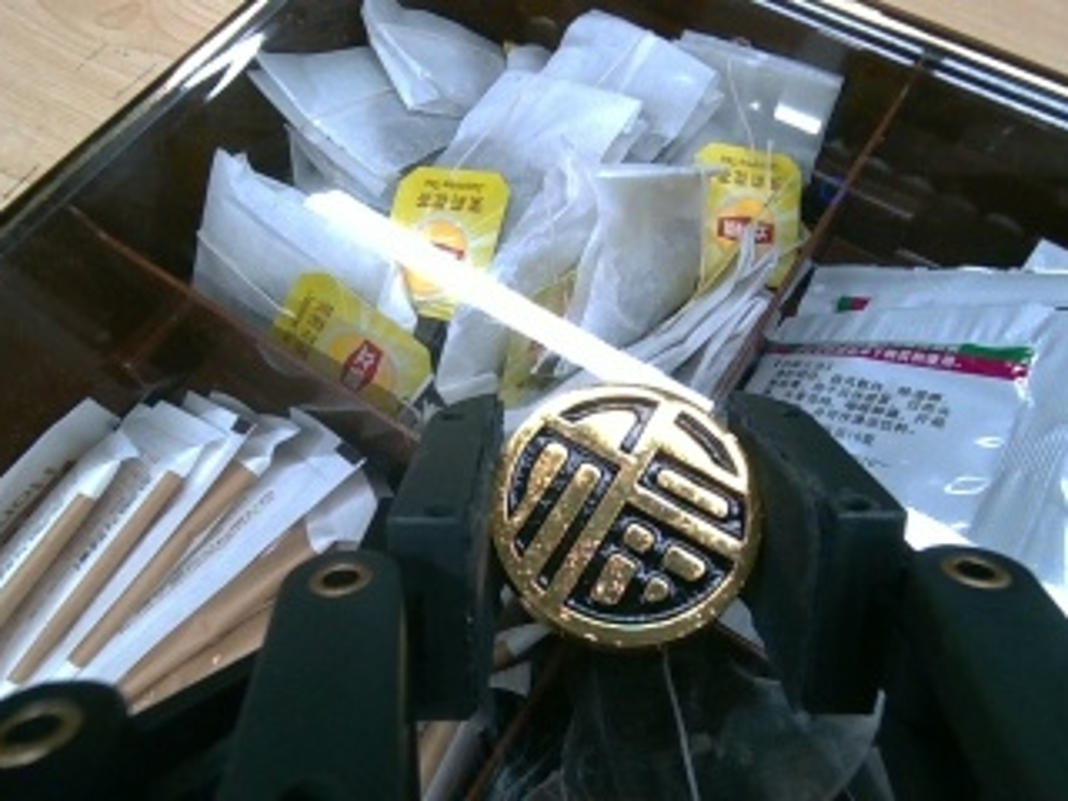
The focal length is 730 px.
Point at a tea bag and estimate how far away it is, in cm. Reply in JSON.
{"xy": [442, 61], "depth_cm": 17.3}
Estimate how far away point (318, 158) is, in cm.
15.8
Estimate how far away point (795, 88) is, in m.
0.164
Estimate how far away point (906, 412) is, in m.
0.138
